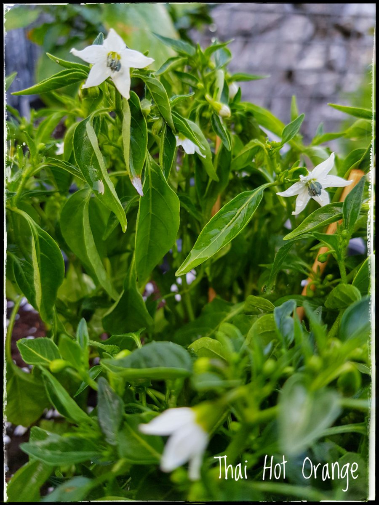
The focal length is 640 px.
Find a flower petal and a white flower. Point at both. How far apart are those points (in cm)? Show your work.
Flower petal: pixel (169, 421), depth ≈ 12.5 cm
White flower: pixel (112, 62), depth ≈ 16.4 cm
Difference across the image ≈ 8.3 cm
Depth difference = 16.4 − 12.5 = 3.9 cm
Distance = √(difference across the image² + depth difference²) = √(8.3² + 3.9²) = 9.2 cm
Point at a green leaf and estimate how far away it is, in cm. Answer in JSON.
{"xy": [154, 220], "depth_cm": 18.8}
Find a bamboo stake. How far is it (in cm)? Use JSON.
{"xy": [329, 230], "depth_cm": 20.5}
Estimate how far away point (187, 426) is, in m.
0.125
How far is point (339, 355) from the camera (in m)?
0.135
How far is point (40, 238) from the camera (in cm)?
18.9
